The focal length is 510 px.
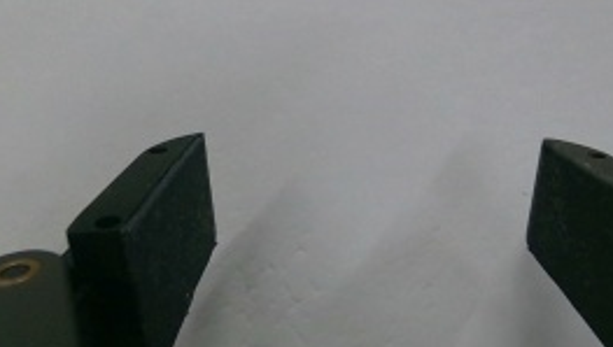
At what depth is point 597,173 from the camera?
0.261 ft

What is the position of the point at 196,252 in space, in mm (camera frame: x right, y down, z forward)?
(-20, 14, 93)

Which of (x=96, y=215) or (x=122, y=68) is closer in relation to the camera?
(x=96, y=215)

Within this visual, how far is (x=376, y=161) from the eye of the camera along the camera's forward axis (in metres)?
0.126

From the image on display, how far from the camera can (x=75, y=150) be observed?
5.25 inches

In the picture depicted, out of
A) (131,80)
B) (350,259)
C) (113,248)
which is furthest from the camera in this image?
(131,80)

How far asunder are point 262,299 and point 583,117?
3.72 inches

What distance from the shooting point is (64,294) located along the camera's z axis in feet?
0.218

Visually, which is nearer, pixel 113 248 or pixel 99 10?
pixel 113 248

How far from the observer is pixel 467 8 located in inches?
5.89

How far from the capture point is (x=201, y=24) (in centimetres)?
15.3

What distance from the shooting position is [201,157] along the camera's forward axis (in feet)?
0.318

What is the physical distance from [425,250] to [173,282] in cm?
5.7

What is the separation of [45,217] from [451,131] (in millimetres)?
102

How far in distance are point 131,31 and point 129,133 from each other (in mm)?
36

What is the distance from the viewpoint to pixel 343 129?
132mm

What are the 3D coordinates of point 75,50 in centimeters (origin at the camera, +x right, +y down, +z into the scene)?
(-6.6, -3.6, 15.0)

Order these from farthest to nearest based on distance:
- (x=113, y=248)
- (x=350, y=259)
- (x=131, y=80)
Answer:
(x=131, y=80) → (x=350, y=259) → (x=113, y=248)

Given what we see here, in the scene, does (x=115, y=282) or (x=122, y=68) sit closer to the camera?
(x=115, y=282)

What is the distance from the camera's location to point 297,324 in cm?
10.8

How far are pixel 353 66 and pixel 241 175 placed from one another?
0.147ft

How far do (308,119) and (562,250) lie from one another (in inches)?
2.77

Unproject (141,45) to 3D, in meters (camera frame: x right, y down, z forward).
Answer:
(-0.047, -0.037, 0.150)
